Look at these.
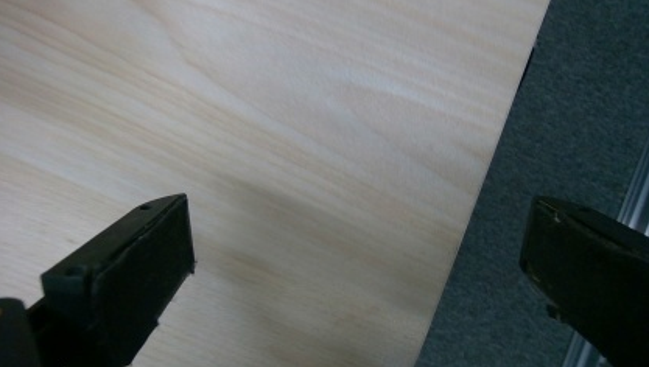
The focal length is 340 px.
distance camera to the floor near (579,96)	798 mm
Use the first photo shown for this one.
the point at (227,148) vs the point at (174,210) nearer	the point at (174,210)
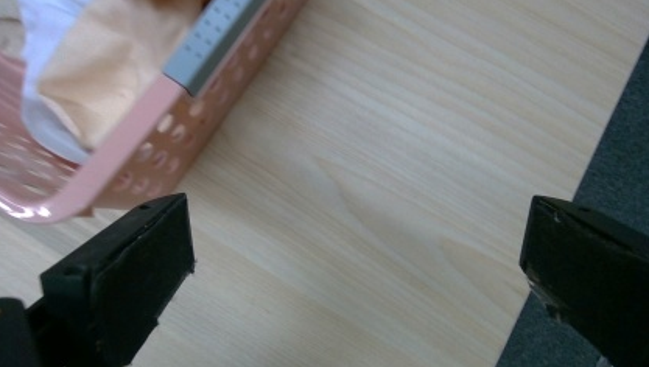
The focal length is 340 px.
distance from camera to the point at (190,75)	118 mm
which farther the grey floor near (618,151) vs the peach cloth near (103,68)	the grey floor
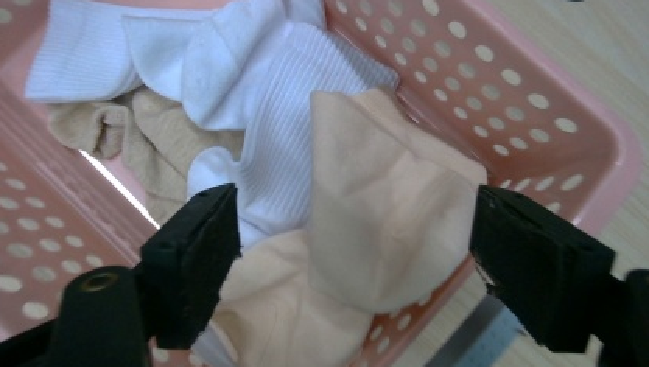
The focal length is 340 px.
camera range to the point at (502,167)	192 mm
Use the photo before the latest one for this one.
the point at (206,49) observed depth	120 mm
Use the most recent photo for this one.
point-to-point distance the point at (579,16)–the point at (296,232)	228 mm
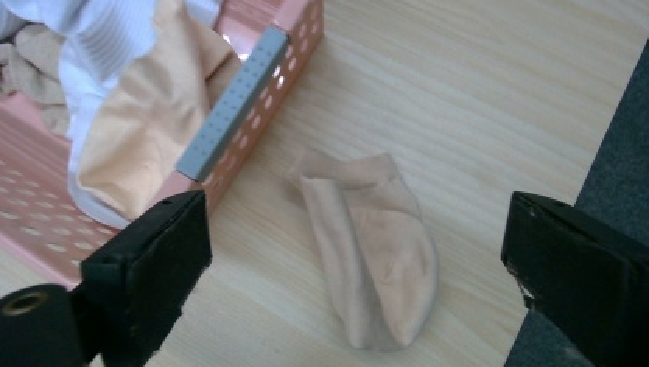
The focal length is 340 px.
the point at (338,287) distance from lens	210 mm
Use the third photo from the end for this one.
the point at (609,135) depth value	890 mm
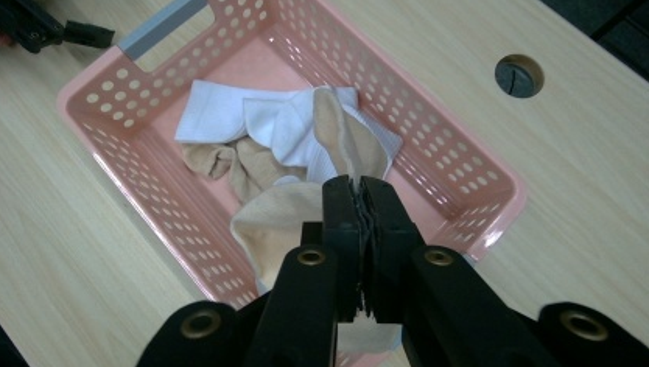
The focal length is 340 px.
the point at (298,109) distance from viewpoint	296 mm
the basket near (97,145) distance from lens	250 mm
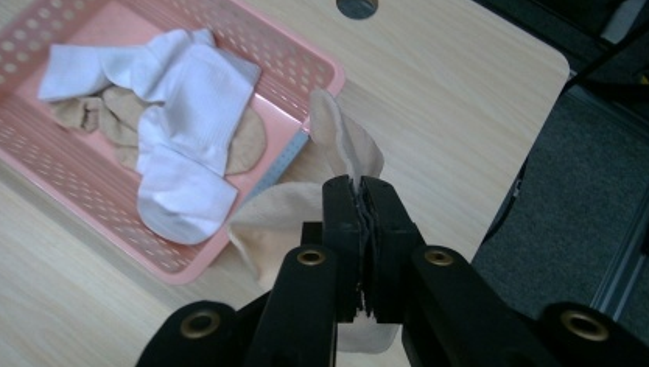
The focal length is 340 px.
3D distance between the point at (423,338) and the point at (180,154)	294 mm
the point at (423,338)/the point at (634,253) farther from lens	the point at (634,253)
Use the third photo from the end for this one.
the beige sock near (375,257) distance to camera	215 mm
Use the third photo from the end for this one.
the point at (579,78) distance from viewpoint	230 mm
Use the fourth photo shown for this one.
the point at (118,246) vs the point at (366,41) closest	the point at (118,246)
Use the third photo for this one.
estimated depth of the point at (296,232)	176 mm
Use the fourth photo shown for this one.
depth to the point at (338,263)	209 mm
